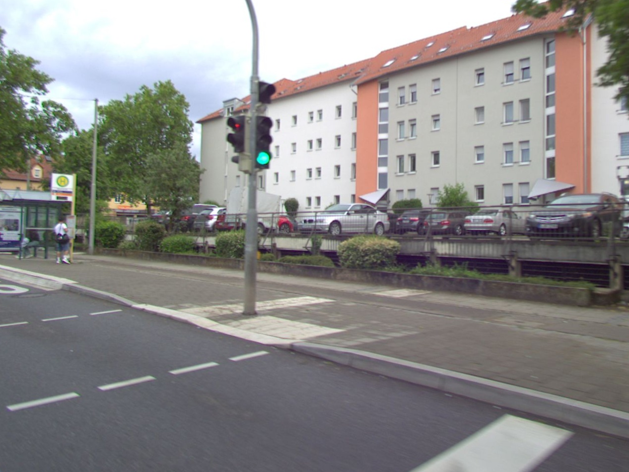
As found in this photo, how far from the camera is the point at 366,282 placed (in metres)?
14.3

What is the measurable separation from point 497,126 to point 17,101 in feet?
100

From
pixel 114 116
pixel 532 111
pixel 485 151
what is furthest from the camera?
pixel 114 116

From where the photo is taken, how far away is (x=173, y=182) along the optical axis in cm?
2509

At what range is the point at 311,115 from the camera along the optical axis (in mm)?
47491

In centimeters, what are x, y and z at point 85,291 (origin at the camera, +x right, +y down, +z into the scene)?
(-473, 111, 1095)

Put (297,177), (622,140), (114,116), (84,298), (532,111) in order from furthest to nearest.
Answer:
1. (114,116)
2. (297,177)
3. (532,111)
4. (622,140)
5. (84,298)

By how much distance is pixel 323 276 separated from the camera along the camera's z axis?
1560 centimetres

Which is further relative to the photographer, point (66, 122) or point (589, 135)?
point (66, 122)

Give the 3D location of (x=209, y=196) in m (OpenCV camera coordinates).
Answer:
(-11.96, -4.47, 58.68)

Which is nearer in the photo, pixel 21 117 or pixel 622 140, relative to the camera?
pixel 622 140

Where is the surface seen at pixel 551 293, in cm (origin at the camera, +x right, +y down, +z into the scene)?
(517, 123, 1039)

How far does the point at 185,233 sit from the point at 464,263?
18295 mm

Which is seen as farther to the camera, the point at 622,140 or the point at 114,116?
the point at 114,116

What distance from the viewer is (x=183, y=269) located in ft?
66.9

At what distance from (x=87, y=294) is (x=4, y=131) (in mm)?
24697

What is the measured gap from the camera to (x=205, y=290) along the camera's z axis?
11758mm

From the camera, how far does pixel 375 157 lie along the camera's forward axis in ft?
130

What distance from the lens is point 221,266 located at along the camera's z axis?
782 inches

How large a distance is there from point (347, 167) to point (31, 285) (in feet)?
107

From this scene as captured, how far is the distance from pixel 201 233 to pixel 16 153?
1420 centimetres

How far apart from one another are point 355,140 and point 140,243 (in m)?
22.9

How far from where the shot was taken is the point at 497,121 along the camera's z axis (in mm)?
32028
